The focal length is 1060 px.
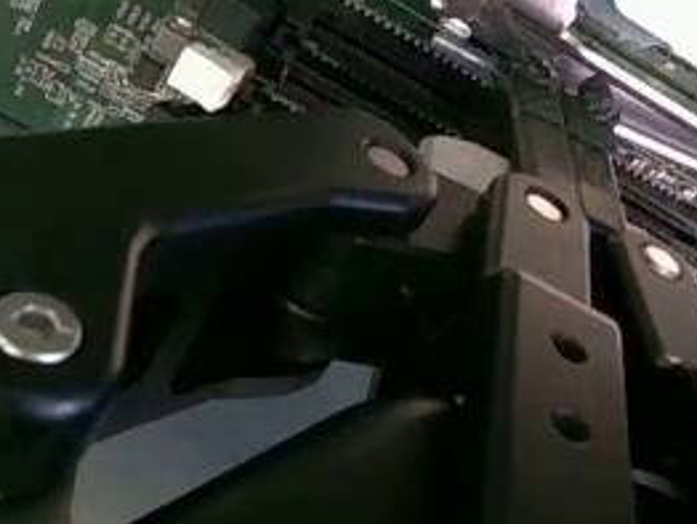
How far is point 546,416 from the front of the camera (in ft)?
0.266

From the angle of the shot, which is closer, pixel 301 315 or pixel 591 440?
pixel 591 440

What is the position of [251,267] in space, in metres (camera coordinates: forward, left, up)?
(0.103, 0.009, 0.000)

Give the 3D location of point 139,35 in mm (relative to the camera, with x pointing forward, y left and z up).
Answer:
(160, 31, 34)

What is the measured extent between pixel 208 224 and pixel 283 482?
0.027m

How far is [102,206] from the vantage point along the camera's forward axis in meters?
0.089

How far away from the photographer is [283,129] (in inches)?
4.32

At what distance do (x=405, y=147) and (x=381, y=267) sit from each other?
1.6 cm

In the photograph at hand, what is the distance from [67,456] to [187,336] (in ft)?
0.097

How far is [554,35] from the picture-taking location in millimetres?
147

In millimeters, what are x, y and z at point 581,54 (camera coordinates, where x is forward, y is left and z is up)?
(147, -33, 30)

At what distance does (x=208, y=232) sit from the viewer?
9.4cm

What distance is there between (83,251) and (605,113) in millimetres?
91

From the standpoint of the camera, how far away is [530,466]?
75mm

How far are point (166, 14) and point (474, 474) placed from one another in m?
0.104

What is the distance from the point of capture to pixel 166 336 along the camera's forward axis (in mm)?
100

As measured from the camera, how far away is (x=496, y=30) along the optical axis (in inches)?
5.86

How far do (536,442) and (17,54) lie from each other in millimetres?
117

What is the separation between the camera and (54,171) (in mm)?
90
